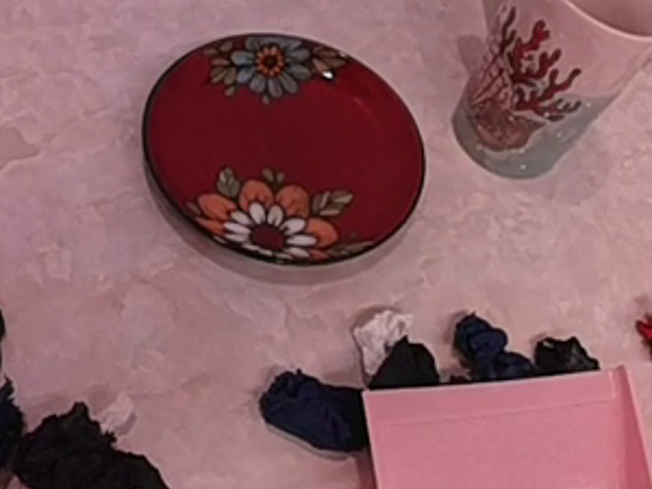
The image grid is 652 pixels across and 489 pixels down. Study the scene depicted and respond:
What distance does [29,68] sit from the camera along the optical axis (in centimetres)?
42.5

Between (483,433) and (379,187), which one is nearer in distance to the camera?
(483,433)

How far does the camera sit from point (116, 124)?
1.375ft

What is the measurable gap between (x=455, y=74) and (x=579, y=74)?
0.454 ft

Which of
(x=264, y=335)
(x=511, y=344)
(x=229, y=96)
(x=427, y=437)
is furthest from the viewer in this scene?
(x=229, y=96)

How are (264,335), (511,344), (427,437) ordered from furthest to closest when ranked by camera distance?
(511,344) > (264,335) > (427,437)

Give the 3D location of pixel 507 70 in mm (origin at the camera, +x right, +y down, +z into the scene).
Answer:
(100, -95, 408)

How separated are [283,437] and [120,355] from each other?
85 mm

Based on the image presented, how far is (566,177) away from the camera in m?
0.48

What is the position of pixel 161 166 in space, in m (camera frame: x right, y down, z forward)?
(-0.086, -0.040, 0.394)

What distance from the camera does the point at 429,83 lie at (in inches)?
19.55

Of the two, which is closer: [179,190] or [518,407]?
[518,407]

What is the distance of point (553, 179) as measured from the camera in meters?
0.48

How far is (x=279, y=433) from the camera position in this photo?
351mm

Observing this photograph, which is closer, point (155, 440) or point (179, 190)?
point (155, 440)

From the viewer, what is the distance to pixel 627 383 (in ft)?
1.19

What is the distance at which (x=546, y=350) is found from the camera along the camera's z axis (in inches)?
15.78

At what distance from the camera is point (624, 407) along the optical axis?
0.36m

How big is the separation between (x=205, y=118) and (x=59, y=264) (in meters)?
0.12

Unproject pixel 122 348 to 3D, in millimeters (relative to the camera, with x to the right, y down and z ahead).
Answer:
(-96, 50, 355)

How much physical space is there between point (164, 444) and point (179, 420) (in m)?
0.01

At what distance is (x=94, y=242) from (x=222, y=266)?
0.219 ft

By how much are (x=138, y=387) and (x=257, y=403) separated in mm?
56
